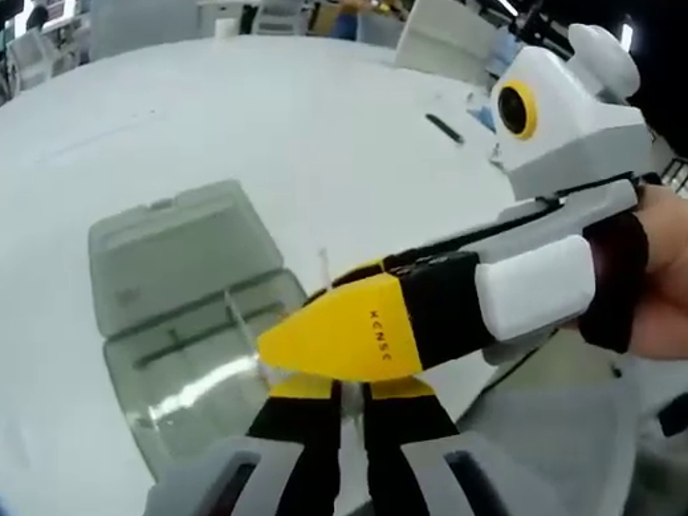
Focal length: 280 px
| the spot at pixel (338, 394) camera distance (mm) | 89 |
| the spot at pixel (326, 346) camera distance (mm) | 73 |
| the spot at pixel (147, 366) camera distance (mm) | 176 |
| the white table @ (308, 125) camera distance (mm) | 433 |
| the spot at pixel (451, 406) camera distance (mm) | 230 |
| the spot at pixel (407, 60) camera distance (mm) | 877 |
